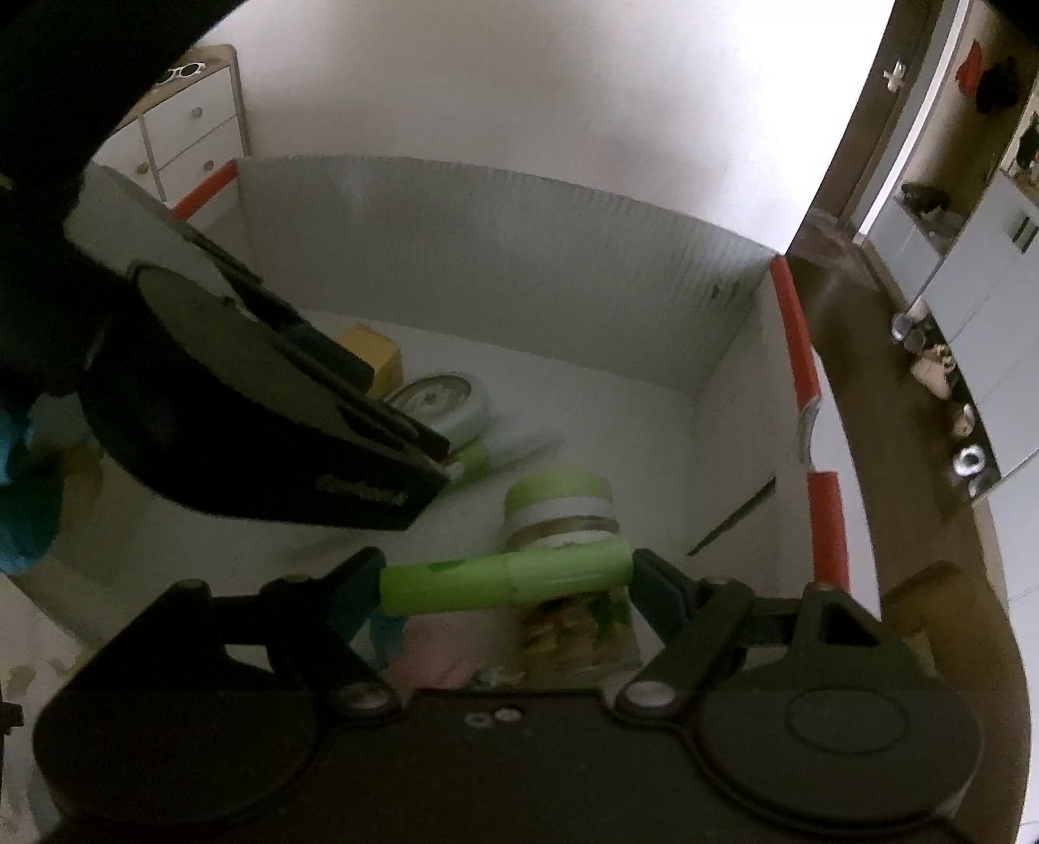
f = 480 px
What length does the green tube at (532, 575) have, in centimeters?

Roughly 7.7 centimeters at its longest.

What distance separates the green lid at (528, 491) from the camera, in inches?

Roughly 7.0 inches.

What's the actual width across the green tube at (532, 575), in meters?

My estimate is 0.016 meters.

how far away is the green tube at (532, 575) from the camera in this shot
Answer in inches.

It's 5.6 inches away.

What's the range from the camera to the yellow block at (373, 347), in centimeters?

I'd estimate 21.6 centimeters.

